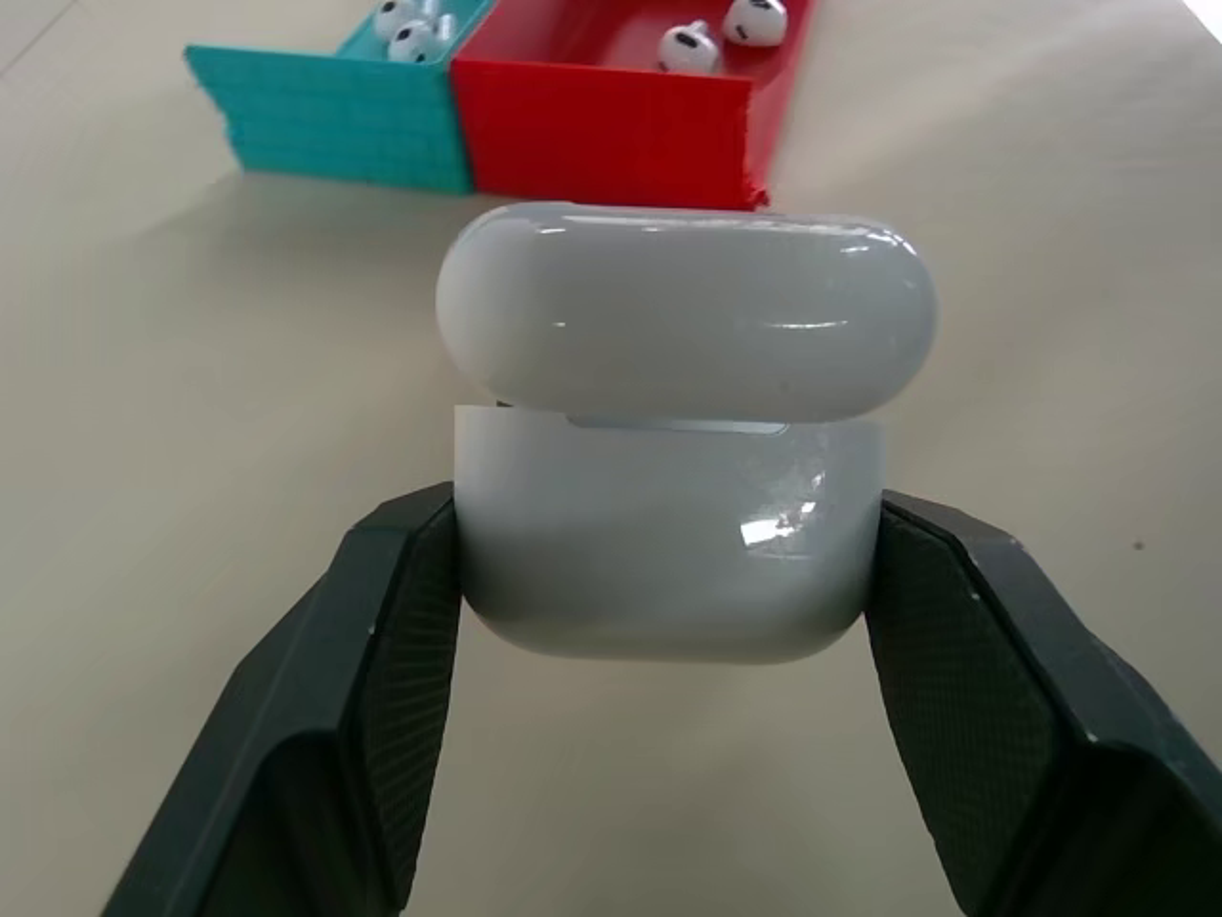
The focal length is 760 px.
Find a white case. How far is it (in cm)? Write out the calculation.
Location: (673, 459)
Edges: (459, 529), (875, 544)
Size in the image = sqrt((875 - 459)^2 + (544 - 529)^2) = 416 px
Actual size: about 4.8 cm
Depth = focal length * actual size / size in the image = 760 * 4.8 / 416 = 8.8 cm
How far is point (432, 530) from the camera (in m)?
0.082
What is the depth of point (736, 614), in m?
0.083
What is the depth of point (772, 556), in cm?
8.3
